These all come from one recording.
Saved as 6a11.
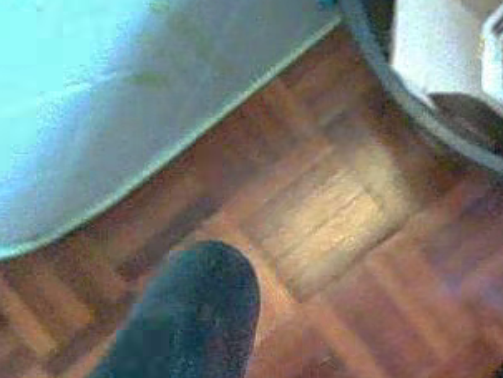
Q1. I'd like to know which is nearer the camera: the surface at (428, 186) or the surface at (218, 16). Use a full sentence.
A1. Between the surface at (428, 186) and the surface at (218, 16), the one more in the foreground is the surface at (218, 16).

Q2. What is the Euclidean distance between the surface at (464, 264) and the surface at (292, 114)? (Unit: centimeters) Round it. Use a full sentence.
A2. From the surface at (464, 264) to the surface at (292, 114) it is 22cm.

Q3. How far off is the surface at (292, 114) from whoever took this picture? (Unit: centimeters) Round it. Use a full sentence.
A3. The distance from the camera to the surface at (292, 114) is 68cm.

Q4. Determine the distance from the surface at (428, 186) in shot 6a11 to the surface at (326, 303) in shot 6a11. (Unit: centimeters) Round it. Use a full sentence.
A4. Between the surface at (428, 186) in shot 6a11 and the surface at (326, 303) in shot 6a11, the distance is 15cm.

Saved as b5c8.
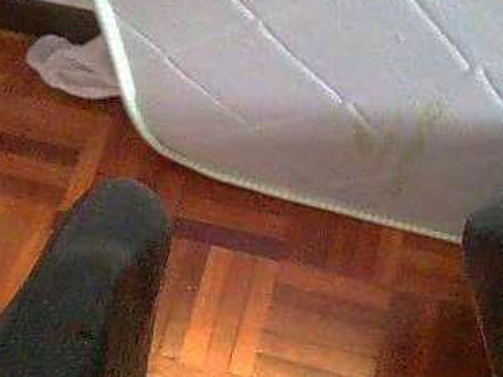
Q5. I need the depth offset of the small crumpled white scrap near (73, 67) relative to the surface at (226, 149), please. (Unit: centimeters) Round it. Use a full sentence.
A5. The depth of the small crumpled white scrap near (73, 67) exceeds that of the surface at (226, 149) by 12cm.

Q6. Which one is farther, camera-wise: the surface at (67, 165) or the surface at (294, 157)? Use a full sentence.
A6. For the surface at (67, 165) versus the surface at (294, 157), the deeper object is the surface at (67, 165).

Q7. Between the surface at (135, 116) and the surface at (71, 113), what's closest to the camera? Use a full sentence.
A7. Comparing the surface at (135, 116) with the surface at (71, 113), the nearer to the camera is the surface at (135, 116).

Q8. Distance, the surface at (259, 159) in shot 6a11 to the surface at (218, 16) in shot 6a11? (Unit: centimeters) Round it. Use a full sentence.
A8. The distance of the surface at (259, 159) in shot 6a11 from the surface at (218, 16) in shot 6a11 is about 20cm.

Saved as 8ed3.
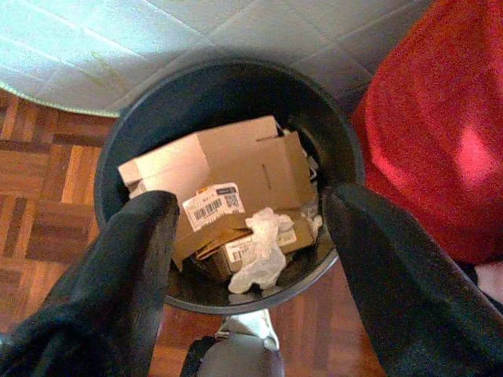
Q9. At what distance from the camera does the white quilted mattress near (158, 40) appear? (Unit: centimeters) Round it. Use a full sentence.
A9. From where the picture was taken, the white quilted mattress near (158, 40) is about 38cm away.

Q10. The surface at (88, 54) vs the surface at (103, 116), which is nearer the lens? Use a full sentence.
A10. Of the surface at (88, 54) and the surface at (103, 116), the one in front from the camera's view is the surface at (88, 54).

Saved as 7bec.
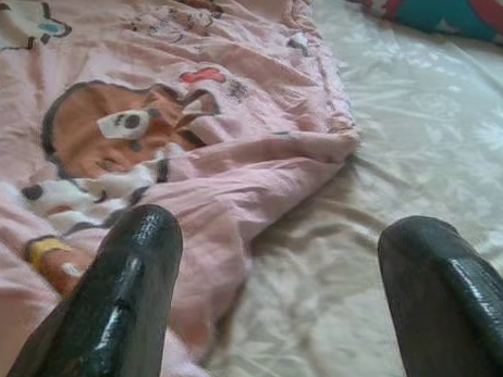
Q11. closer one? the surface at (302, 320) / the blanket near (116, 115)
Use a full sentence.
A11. Of the surface at (302, 320) and the blanket near (116, 115), nearest the camera position is the surface at (302, 320).

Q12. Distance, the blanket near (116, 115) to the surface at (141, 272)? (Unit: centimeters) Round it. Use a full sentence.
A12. Taking depth into account, the blanket near (116, 115) and the surface at (141, 272) are 44cm apart.

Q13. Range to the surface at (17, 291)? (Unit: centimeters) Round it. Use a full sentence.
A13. The range from the camera to the surface at (17, 291) is 23cm.

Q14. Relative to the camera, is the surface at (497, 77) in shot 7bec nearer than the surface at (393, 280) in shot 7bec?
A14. nope

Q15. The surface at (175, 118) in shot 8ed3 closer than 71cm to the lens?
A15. yep

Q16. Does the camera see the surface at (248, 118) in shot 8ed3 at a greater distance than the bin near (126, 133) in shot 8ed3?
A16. yep

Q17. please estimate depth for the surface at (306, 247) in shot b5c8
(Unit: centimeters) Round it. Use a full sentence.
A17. By my estimate, the surface at (306, 247) in shot b5c8 is 72cm from the camera.

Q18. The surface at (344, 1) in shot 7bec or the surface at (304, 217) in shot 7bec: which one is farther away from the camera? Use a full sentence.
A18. Of the surface at (344, 1) in shot 7bec and the surface at (304, 217) in shot 7bec, the one farther from the camera is the surface at (344, 1) in shot 7bec.

